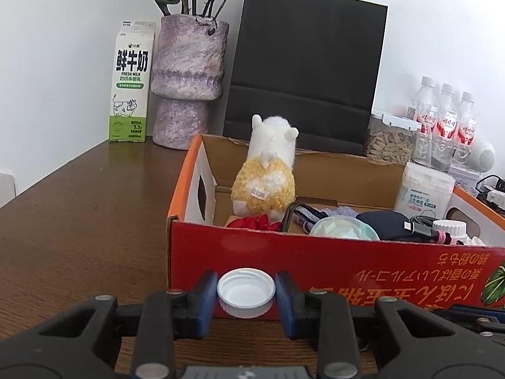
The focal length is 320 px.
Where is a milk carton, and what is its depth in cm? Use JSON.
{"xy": [132, 82], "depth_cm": 53.5}
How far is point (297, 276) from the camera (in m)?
0.188
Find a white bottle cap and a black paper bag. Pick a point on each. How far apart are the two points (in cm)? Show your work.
White bottle cap: at (247, 293), depth ≈ 13.0 cm
Black paper bag: at (310, 69), depth ≈ 51.0 cm
Gap in the image plane ≈ 28.0 cm
Depth gap = 51.0 − 13.0 = 38.0 cm
Total distance = √(gap in the image plane² + depth gap²) = √(28.0² + 38.0²) = 47.2 cm
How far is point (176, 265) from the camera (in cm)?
18.1
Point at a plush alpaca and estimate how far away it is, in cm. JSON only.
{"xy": [265, 177], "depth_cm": 26.1}
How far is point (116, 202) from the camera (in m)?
0.339
